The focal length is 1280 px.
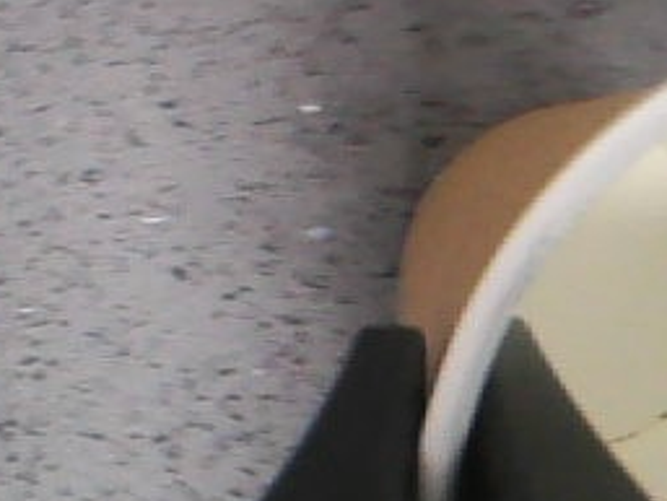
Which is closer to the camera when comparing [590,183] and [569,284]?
[590,183]

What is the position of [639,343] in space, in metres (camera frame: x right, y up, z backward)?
(0.054, -0.017, -0.228)

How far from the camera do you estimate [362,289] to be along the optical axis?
0.236 metres

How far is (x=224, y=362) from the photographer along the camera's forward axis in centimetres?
23.8

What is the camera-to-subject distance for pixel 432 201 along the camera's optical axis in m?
0.231

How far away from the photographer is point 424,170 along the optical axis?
0.234 m

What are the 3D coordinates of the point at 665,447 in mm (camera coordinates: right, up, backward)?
(56, -33, -218)

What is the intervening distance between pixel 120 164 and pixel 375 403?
0.146 metres

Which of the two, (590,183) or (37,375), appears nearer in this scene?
(590,183)

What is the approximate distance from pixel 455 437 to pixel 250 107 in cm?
14.2

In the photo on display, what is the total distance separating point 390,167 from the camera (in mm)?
234

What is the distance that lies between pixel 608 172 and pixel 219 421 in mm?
159

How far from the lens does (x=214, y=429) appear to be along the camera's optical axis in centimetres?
23.9

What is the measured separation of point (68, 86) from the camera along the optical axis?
0.776ft

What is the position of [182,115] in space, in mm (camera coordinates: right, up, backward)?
(-27, 25, -235)

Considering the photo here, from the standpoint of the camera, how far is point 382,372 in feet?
0.343

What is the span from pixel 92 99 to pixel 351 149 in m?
0.048

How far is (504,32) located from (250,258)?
0.204 feet

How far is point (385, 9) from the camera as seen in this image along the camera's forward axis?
0.760 feet

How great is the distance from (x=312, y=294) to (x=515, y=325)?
124 mm
